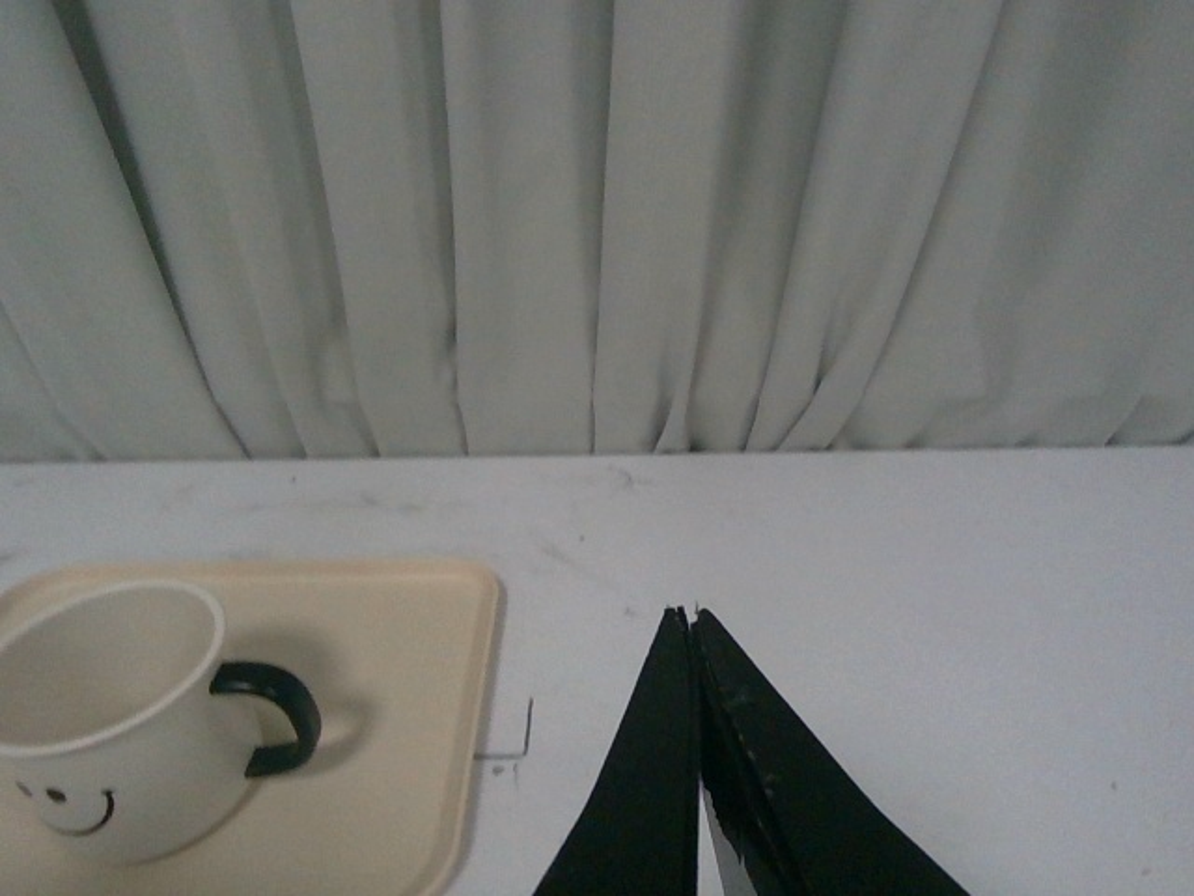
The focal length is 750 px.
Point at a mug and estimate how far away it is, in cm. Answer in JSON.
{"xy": [131, 742], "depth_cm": 27.7}
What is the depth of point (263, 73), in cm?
42.0
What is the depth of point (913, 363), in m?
0.540
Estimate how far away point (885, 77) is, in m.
0.412
